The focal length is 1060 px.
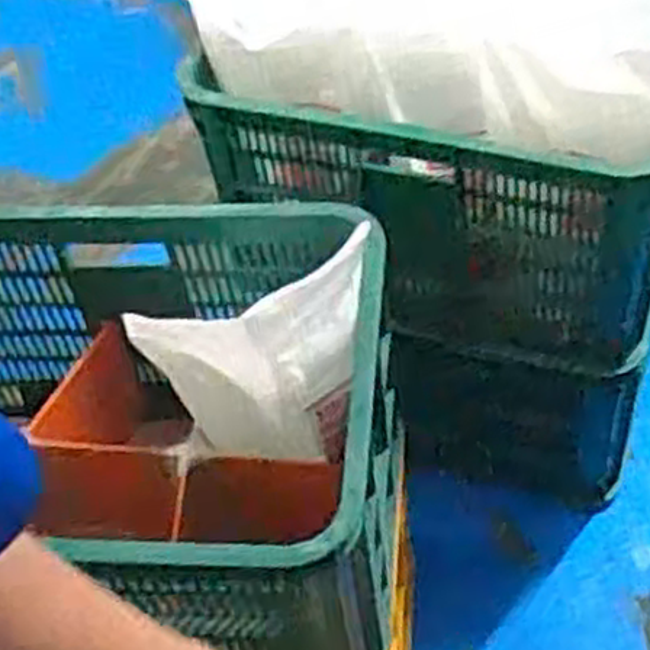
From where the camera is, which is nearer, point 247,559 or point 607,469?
point 247,559

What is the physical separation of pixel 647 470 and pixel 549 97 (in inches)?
27.32

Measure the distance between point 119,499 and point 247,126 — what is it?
40.8 centimetres

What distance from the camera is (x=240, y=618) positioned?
2.801 ft

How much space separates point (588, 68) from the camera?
3.319ft

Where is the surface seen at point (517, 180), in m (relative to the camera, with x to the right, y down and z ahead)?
(0.192, -0.144, 1.052)

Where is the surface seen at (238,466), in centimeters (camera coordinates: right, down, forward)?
(-7.7, 12.9, 97.7)

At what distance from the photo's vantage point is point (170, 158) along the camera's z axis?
7.144 feet

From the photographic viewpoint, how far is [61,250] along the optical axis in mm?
1063

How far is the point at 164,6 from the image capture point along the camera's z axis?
2292 millimetres

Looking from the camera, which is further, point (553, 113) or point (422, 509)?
point (422, 509)

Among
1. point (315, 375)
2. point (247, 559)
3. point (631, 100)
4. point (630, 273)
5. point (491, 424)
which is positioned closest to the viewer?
point (247, 559)

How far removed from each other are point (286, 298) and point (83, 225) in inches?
11.61

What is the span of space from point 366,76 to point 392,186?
0.382 feet

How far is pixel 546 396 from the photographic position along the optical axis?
1284 millimetres

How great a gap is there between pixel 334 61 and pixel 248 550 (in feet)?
1.87

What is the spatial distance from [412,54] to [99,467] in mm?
511

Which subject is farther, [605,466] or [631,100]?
[605,466]

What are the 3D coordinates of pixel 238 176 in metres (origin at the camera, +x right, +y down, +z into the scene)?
(-0.093, -0.162, 1.185)

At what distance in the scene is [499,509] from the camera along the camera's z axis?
1.49 meters

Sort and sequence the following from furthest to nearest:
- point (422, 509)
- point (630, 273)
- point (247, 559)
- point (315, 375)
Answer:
point (422, 509) → point (630, 273) → point (315, 375) → point (247, 559)

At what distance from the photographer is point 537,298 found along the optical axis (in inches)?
46.14

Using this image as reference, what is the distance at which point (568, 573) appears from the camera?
1389 mm
